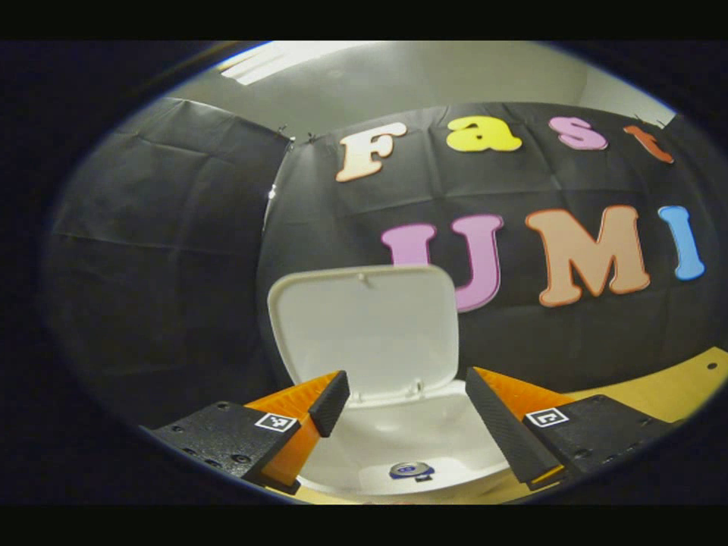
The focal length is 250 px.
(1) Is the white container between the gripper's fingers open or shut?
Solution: Open
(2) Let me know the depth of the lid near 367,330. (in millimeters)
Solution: 233 mm
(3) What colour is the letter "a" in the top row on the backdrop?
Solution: Yellow
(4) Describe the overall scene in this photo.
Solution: A fisheye view shows a two-fingered gripper with orange and black fingers reaching toward a white container with a hinged lid. A small dark blue and black object sits in the container. Behind it, a black backdrop carries colourful letters spelling "Fast UMI".
